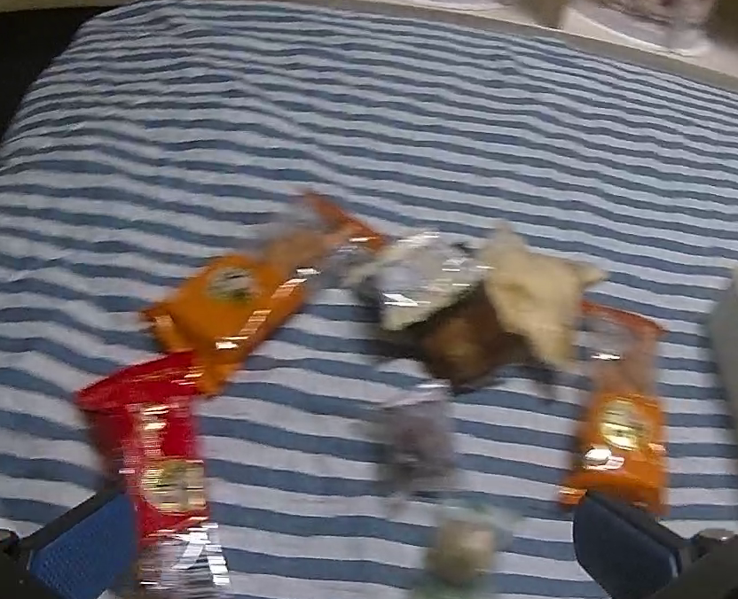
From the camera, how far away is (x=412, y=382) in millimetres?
340

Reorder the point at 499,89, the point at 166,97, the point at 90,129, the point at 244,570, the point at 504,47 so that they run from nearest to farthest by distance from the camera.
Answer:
the point at 244,570 → the point at 90,129 → the point at 166,97 → the point at 499,89 → the point at 504,47

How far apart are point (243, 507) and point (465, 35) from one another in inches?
19.61

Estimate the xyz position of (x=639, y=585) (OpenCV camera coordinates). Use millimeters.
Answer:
(50, 51, 105)

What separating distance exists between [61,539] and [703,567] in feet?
0.344

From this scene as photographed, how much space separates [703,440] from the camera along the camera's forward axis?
0.356 metres

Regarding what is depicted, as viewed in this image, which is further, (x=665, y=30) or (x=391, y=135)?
(x=665, y=30)

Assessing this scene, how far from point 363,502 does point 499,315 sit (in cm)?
13.0

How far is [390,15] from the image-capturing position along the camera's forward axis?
2.019 ft

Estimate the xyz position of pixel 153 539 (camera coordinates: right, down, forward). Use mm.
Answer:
(-85, 94, 240)

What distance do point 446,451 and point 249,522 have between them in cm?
9.7

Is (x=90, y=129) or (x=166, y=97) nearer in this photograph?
(x=90, y=129)

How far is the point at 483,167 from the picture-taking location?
18.80 inches

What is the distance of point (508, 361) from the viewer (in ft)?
1.151

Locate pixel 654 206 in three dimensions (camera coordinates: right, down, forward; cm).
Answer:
(22.5, -7.6, 48.8)

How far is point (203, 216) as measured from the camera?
15.68 inches

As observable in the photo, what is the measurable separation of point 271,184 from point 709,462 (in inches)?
12.69

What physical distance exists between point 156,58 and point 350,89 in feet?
0.554

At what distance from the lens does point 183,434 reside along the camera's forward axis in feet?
0.910

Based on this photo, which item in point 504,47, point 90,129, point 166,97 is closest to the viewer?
point 90,129

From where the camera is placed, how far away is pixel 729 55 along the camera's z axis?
703 millimetres

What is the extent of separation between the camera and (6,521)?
0.250m

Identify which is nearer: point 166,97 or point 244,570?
point 244,570
